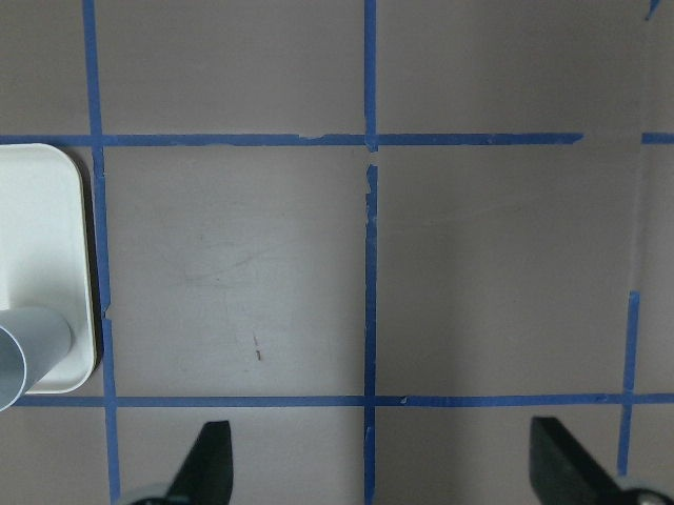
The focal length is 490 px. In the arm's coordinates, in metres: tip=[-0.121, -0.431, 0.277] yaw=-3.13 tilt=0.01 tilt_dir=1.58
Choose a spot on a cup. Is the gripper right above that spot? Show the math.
Cup: at (36, 339)
Where the gripper would land: (353, 282)
Offset right in the picture ≈ -0.255 m
Offset up in the picture ≈ -0.034 m
Picture right, in the arm's axes = (cos(yaw), sin(yaw)) = (cos(-3.13), sin(-3.13)) = (-1.000, -0.012)
Picture up, in the arm's axes = (-sin(yaw), cos(yaw)) = (0.012, -1.000)
Move = offset right · picture right + offset up · picture up = -0.255 · (-1.000, -0.012) + (-0.034) · (0.012, -1.000) = (0.255, 0.037) m
New position = tip + move = (-0.121, -0.431) + (0.255, 0.037) = (0.134, -0.394) m
Length of the move = √(0.255² + 0.037²) = 0.258 m
Lined up (within 0.02 m)? 0.258 ≥ 0.02, so no
